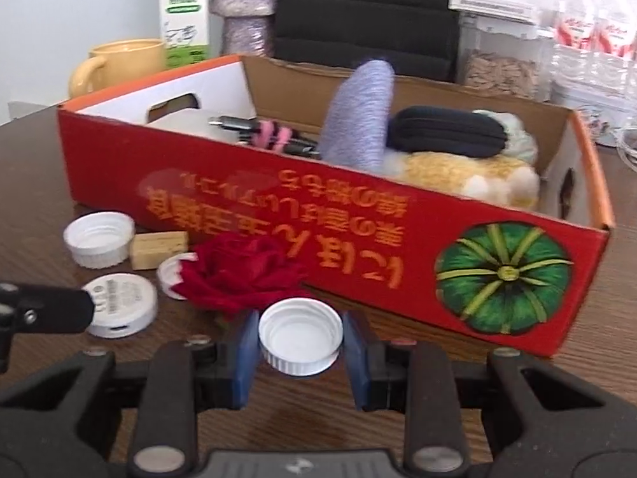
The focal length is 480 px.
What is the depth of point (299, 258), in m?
0.233
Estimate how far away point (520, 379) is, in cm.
7.6
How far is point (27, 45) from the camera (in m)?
1.076
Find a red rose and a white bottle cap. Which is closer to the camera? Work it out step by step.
Red rose: pixel (237, 273), depth ≈ 20.3 cm
White bottle cap: pixel (298, 331), depth ≈ 14.5 cm
Comparison: 14.5 < 20.3
Answer: white bottle cap
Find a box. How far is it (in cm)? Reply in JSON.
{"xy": [375, 241], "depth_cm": 20.8}
